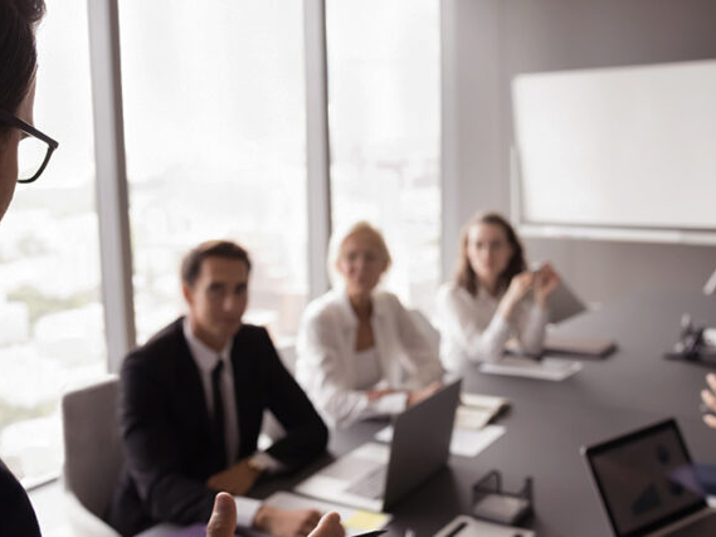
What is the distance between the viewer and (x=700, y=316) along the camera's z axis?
14.6 ft

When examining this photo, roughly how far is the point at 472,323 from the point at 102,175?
1896 mm

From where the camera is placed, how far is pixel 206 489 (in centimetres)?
213

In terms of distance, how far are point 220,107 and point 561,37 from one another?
11.7 feet

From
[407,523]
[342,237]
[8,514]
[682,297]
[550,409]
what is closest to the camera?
[8,514]

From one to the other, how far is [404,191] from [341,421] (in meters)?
4.08

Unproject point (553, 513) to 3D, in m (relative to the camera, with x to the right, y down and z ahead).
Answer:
(0.46, 0.58, 2.03)

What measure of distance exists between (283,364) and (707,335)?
2.05 metres

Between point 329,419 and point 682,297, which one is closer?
point 329,419

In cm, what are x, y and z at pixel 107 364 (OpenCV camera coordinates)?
(-125, 48, 419)

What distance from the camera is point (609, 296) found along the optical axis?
23.3 ft

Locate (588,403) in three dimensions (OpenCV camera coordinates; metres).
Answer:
(0.78, 0.46, 2.93)

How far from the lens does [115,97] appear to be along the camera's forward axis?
3.95 m

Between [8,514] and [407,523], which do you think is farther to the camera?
[407,523]

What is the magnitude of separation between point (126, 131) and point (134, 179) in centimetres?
25

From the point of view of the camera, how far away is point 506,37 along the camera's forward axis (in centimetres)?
741

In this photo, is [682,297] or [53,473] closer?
[53,473]

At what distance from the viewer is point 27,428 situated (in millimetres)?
3865

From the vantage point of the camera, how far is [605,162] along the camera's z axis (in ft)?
21.6

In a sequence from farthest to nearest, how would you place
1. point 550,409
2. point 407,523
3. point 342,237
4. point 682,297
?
point 682,297
point 342,237
point 550,409
point 407,523

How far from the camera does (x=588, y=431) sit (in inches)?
103

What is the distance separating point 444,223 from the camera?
24.7ft

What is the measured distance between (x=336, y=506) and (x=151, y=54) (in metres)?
2.92
